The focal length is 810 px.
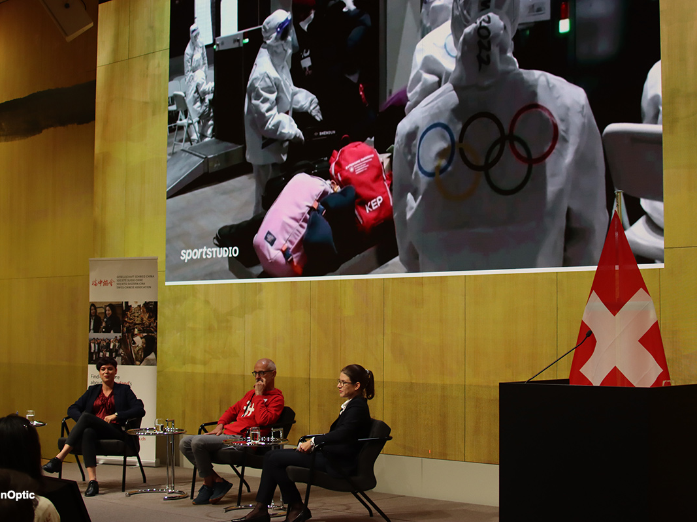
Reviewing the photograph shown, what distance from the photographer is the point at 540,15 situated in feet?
18.8

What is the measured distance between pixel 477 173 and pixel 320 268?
1.61 metres

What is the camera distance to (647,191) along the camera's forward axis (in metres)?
5.27

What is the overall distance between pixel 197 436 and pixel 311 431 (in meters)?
1.10

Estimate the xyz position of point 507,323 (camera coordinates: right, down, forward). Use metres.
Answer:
(1.13, 0.45, 5.76)

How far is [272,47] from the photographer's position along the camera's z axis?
724 cm

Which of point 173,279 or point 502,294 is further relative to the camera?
point 173,279

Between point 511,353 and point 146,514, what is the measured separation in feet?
9.20

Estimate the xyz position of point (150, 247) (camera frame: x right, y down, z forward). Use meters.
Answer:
(-1.95, -0.13, 7.95)

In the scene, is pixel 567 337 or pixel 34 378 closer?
pixel 567 337

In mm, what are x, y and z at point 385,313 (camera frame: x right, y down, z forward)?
(294, 415, 6385)

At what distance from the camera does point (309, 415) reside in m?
6.80

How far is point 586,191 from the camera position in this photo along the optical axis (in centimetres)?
551

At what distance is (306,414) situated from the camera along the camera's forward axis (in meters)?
6.82

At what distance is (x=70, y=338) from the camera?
30.9 feet

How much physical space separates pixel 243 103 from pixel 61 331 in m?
3.93

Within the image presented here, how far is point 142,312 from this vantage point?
7610mm

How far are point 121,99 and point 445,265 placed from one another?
4.14 meters

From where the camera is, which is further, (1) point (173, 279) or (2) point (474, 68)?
(1) point (173, 279)

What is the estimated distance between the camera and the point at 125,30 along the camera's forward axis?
8.35 m

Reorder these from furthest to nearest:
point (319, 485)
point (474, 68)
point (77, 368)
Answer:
point (77, 368) → point (474, 68) → point (319, 485)

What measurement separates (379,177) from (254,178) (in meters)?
1.33

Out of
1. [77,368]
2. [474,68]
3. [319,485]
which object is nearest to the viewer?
[319,485]
